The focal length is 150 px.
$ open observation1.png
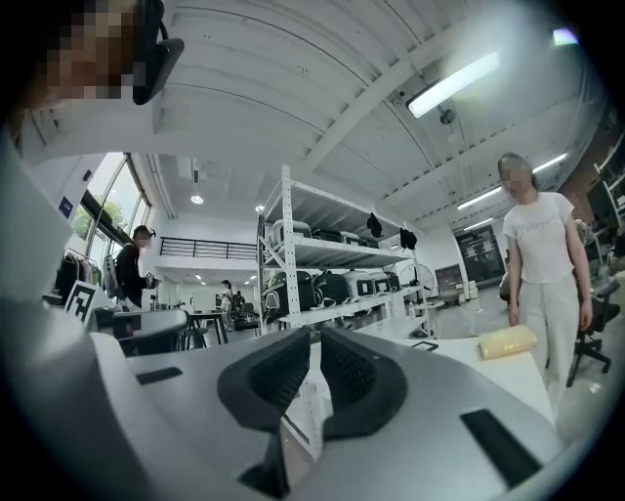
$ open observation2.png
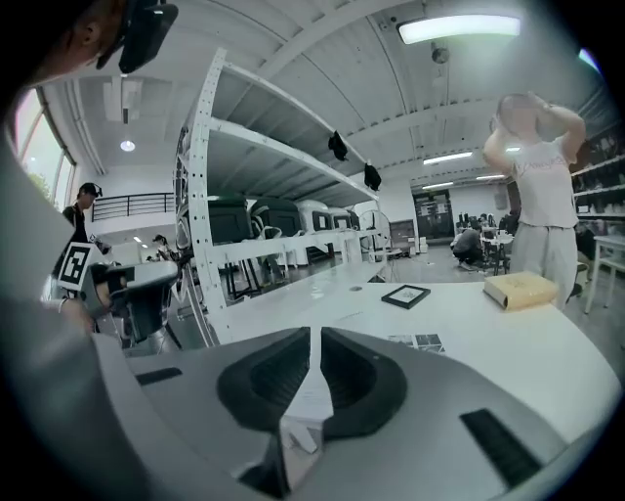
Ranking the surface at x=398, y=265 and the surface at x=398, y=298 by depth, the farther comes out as the surface at x=398, y=265.
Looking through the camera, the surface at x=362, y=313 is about 42 cm away.
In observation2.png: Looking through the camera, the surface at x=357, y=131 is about 216 cm away.
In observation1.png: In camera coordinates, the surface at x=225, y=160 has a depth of 138 cm.
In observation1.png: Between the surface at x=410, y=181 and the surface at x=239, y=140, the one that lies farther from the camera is the surface at x=410, y=181.
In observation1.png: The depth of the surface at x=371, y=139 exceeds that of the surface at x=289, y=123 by 26 cm.
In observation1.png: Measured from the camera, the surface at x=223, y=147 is 132 cm away.
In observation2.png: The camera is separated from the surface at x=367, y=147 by 268 cm.
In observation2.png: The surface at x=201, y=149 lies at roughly 30 cm from the camera.
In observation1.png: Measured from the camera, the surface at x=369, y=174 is 223 cm away.
